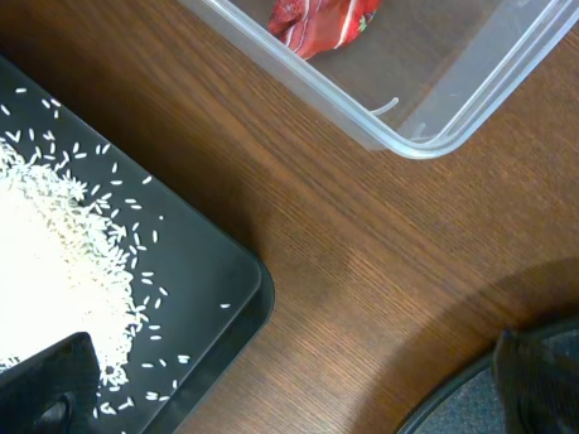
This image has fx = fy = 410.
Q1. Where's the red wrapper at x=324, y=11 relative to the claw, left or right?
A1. Going by the photo, right.

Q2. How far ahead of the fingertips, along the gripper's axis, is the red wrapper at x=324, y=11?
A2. Estimated 0.169m.

